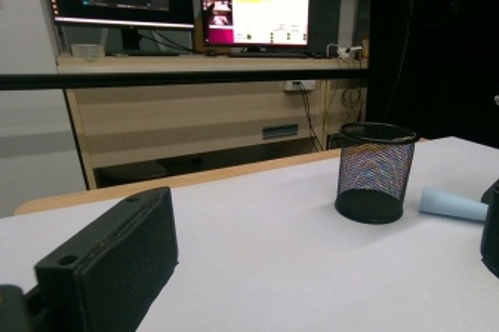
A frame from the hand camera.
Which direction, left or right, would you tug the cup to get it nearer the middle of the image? left
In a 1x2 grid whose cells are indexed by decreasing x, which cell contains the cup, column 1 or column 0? column 0
